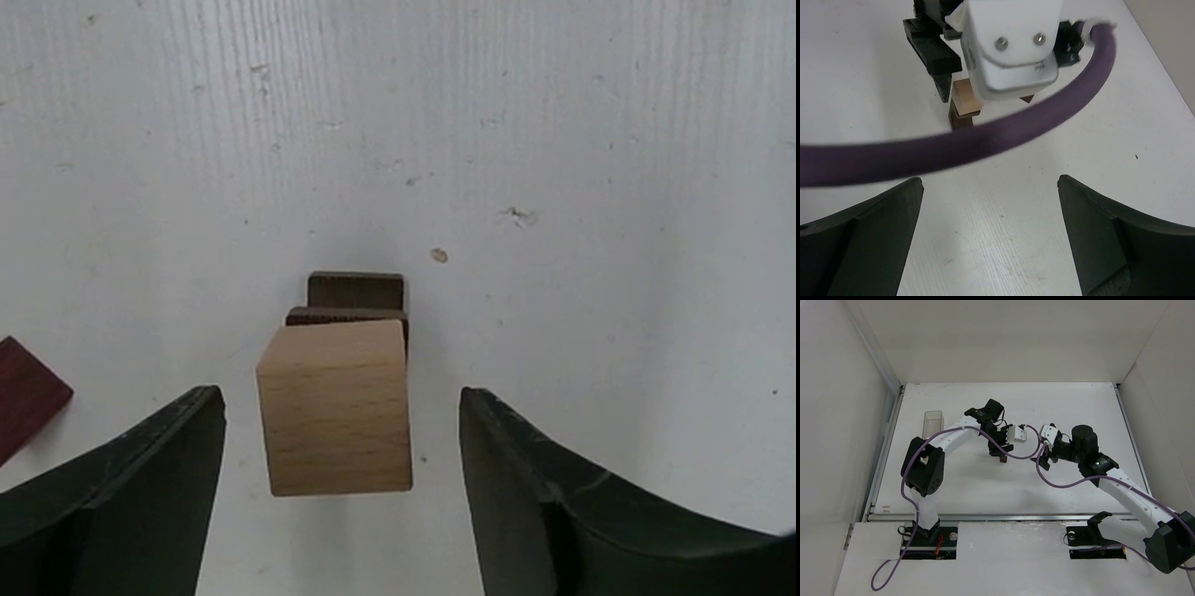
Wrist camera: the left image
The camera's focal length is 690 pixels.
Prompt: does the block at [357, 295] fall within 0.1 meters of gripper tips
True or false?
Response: true

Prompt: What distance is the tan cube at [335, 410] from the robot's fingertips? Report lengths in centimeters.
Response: around 1.3 centimeters

